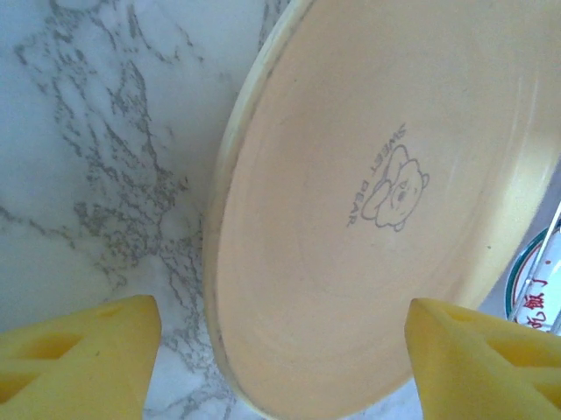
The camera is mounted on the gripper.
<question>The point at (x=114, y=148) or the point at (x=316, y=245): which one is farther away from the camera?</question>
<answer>the point at (x=316, y=245)</answer>
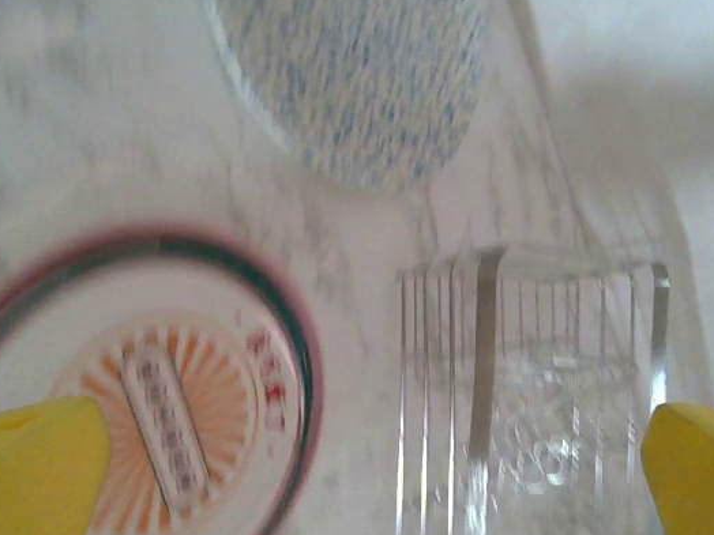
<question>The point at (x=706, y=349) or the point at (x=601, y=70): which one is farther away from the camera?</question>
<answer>the point at (x=706, y=349)</answer>
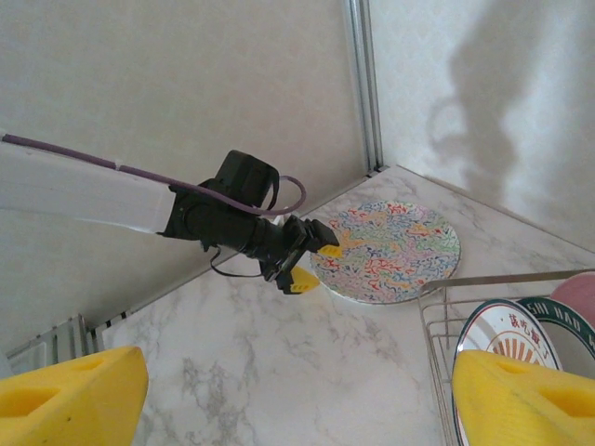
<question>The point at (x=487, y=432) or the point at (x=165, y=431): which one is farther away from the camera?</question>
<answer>the point at (x=165, y=431)</answer>
